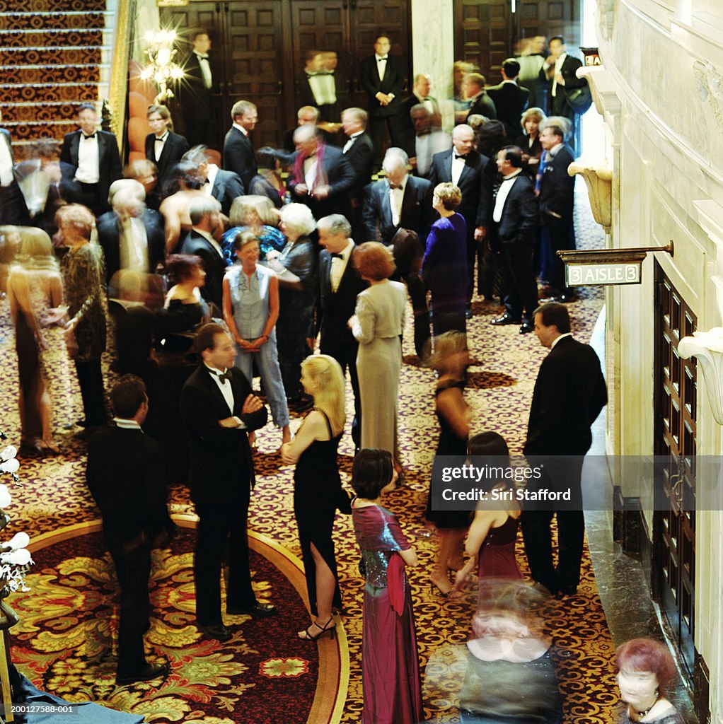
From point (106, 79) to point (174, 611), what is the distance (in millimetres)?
10384

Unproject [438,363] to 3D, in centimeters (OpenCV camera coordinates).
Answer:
(45, 1, 733)

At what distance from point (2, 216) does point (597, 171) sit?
5.92 meters

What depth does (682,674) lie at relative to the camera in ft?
21.4

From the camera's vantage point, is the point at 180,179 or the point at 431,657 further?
the point at 180,179

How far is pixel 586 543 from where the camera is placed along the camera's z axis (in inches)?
324

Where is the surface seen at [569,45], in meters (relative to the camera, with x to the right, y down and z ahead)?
(3.11, -4.74, 18.92)

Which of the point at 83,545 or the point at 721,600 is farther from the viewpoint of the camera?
the point at 83,545

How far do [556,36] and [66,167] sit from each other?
8606 mm

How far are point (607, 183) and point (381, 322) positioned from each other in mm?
1843

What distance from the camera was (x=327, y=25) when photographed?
1908 cm

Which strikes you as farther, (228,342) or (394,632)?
(228,342)

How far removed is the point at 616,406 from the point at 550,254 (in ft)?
15.0

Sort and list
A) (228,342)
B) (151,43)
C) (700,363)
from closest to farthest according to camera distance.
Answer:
(700,363) < (228,342) < (151,43)

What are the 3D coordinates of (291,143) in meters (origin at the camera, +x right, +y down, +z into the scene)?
(-0.72, -2.25, 13.02)

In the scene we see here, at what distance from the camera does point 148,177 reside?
11.3m

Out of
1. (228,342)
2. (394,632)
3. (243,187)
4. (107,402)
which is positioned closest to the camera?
(394,632)

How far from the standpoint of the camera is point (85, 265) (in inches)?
346

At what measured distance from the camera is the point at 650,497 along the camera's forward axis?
24.6 feet

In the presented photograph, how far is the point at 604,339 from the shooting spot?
36.4ft

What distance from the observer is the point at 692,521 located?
6168 millimetres

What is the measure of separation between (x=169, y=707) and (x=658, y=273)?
3.52 metres

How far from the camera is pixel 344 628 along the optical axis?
7133mm
